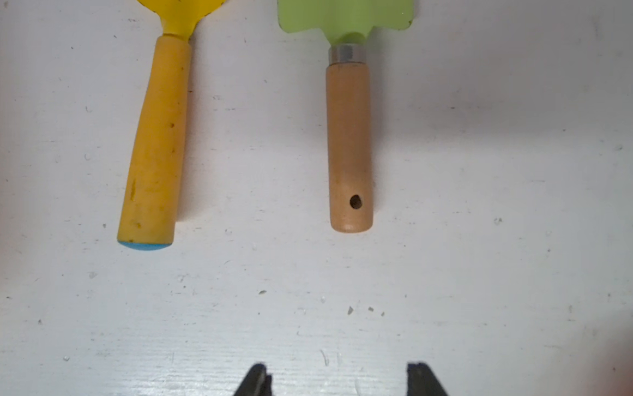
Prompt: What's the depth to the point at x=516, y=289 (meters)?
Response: 0.201 m

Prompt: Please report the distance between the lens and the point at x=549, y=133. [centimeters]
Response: 19.3 cm

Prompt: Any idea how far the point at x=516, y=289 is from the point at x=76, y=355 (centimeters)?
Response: 25.1 cm

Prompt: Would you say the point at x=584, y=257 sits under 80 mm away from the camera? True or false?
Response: False

